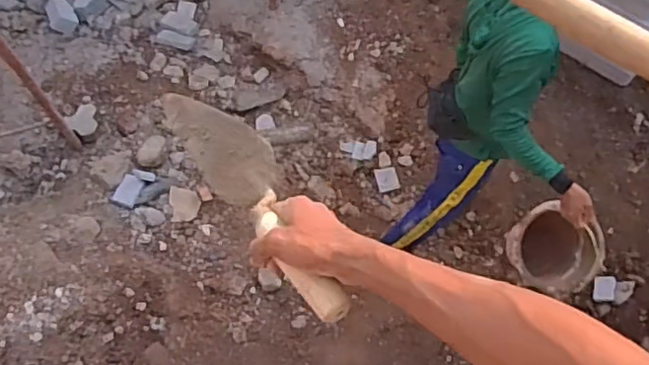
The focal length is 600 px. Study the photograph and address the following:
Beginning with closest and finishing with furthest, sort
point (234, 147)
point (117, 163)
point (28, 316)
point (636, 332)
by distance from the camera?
1. point (234, 147)
2. point (28, 316)
3. point (636, 332)
4. point (117, 163)

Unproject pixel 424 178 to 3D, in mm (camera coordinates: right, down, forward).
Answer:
(461, -20, 2752)

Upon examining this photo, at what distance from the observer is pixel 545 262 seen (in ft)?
7.108

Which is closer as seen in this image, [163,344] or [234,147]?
[234,147]

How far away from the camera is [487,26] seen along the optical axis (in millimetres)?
1639

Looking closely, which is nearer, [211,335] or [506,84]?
[506,84]

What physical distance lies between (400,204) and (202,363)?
3.662ft

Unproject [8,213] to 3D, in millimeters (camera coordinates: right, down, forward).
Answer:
(-1287, 127, 2432)

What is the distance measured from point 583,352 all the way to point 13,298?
225.6cm

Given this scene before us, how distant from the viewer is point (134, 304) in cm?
227.4

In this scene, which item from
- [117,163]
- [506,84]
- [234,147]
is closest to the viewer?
[234,147]

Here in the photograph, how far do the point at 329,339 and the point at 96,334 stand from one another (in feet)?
2.906

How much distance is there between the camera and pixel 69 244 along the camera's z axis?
7.856 ft

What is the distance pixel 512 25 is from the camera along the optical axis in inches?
62.04

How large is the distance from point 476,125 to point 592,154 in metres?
1.193

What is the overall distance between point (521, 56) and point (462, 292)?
1.282m

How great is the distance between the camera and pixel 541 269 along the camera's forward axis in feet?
7.139

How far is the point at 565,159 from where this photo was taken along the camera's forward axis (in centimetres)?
267.4

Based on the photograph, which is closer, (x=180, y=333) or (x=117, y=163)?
(x=180, y=333)

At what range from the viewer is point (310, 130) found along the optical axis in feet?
9.746

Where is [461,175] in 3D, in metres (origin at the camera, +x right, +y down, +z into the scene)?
(0.464, -0.025, 2.028)

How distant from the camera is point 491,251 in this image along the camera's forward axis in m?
2.650

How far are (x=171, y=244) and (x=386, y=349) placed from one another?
1002 mm
